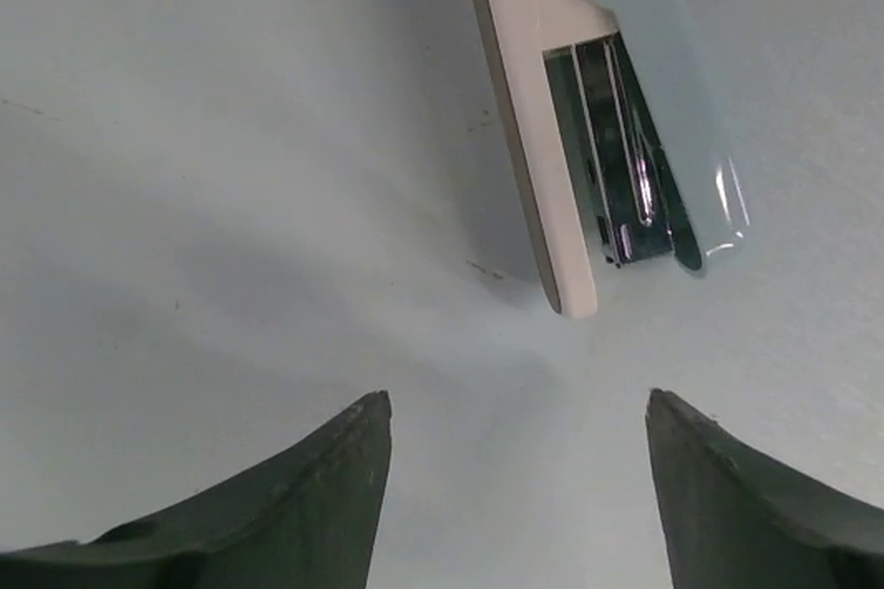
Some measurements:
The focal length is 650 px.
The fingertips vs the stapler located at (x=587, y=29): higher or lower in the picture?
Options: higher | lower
lower
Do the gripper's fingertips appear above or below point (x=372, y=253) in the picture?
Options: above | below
below
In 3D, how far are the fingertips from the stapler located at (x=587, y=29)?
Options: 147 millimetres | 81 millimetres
81 millimetres
